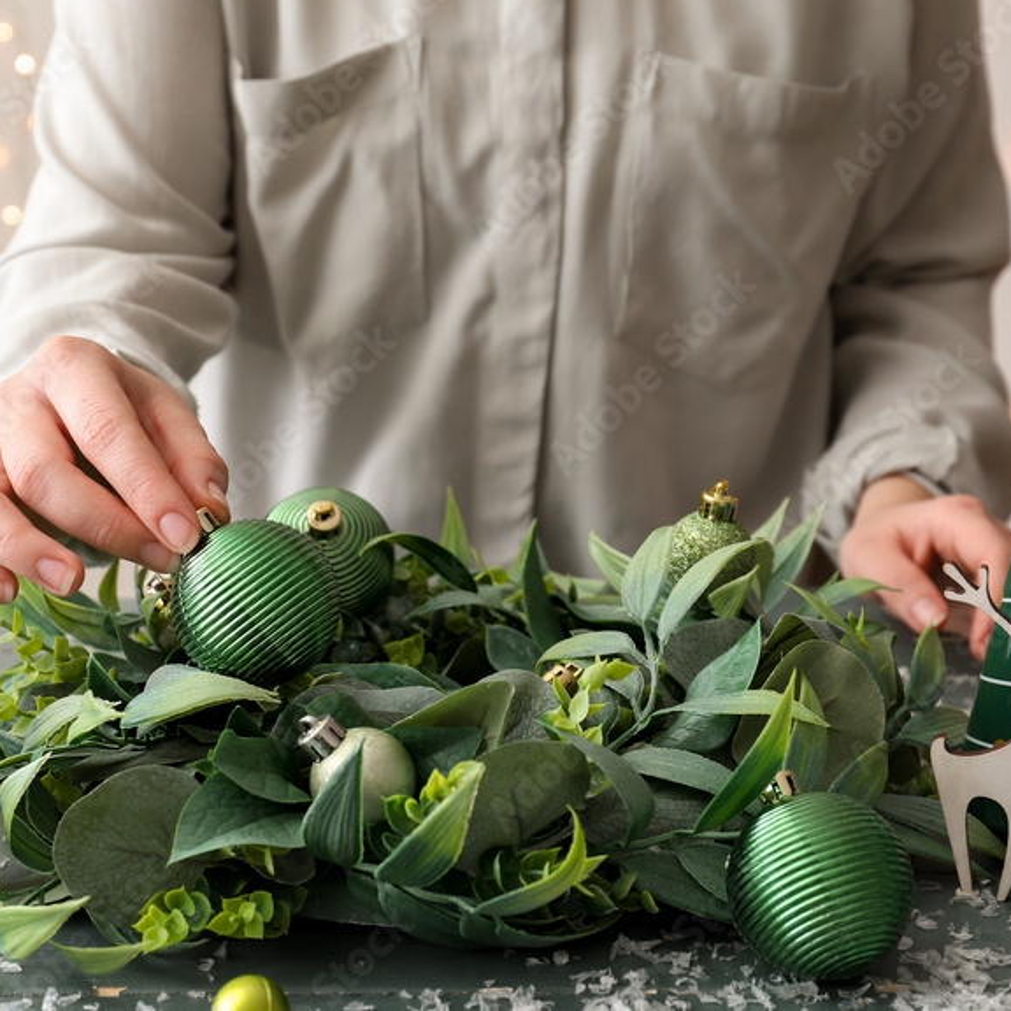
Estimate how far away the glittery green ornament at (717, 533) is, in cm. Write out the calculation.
Endpoints: (718, 481), (717, 586)
True size ≈ 4.6 cm
Apparent size = sqrt((718 - 717)^2 + (586 - 481)^2) = 105 px
Focal length ≈ 1330 px
Depth = focal length * true size / apparent size = 1330 * 4.6 / 105 = 58.3 cm
